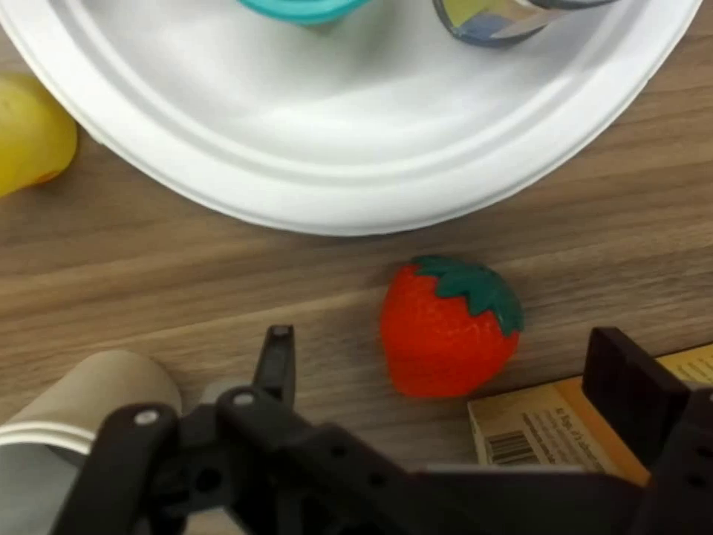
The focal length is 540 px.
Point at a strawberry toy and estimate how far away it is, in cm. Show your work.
Location: (451, 316)
Opposite edges: (380, 326), (523, 326)
Span in pixels = 523 - 380 = 143 px
Real span ≈ 4.5 cm
Distance from the camera = focal length * real span / span in pixels = 540 * 4.5 / 143 = 17.0 cm
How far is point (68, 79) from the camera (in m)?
0.159
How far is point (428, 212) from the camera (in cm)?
17.1
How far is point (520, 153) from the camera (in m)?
0.167
